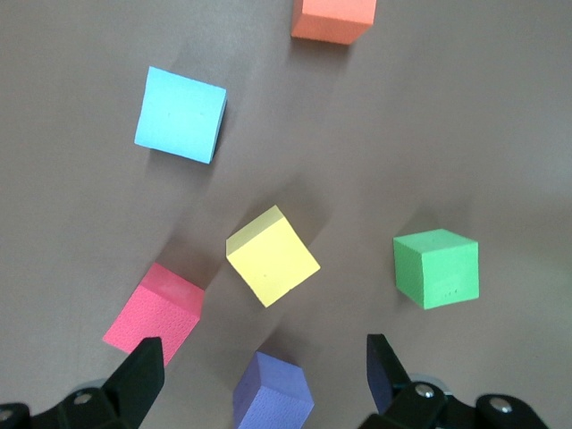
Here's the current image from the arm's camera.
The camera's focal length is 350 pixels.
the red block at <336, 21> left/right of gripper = right
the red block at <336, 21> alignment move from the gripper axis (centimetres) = 5 to the right, 20 up
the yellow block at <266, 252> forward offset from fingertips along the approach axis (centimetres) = 14
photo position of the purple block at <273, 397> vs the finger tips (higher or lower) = lower
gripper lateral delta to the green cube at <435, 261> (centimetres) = 16 to the right
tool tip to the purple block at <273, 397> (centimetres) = 20
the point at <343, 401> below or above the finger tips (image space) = below
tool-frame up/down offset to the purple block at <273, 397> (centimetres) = 13 down
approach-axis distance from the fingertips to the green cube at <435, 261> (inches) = 7
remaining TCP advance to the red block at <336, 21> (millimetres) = 144
